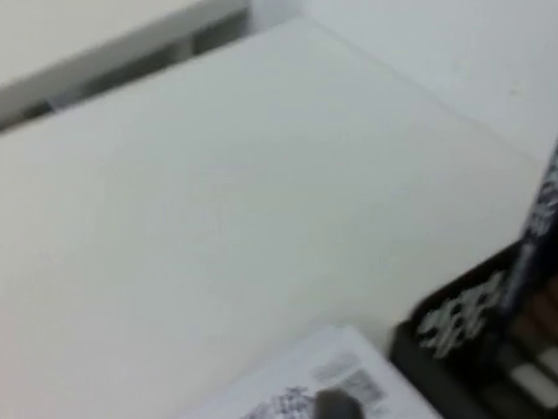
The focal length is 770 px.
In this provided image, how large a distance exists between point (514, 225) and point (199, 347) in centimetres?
24.4

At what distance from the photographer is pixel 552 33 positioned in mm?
549

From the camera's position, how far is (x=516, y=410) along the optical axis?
1.454 ft

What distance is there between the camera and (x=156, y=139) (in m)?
0.64

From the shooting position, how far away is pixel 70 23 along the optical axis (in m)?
0.77

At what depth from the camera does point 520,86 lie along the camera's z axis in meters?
0.59

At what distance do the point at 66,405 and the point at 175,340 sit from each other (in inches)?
3.09

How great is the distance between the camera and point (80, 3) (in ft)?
2.62

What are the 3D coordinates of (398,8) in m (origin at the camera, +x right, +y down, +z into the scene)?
(0.099, -0.167, 0.656)

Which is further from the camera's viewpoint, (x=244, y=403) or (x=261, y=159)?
(x=261, y=159)

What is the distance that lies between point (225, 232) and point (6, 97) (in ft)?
0.96

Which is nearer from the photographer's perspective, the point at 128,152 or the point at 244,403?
the point at 244,403

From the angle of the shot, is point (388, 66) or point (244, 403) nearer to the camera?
point (244, 403)

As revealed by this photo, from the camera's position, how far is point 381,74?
693 millimetres

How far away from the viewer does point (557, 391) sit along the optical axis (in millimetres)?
452

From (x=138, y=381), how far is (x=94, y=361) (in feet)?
0.11

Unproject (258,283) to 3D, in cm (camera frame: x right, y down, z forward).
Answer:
(-1.4, 5.1, 52.7)

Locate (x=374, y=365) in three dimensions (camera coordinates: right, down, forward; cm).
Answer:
(5.2, 8.4, 41.6)

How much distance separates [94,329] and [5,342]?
0.06 metres

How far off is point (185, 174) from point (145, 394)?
20.0cm

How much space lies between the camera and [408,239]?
555mm
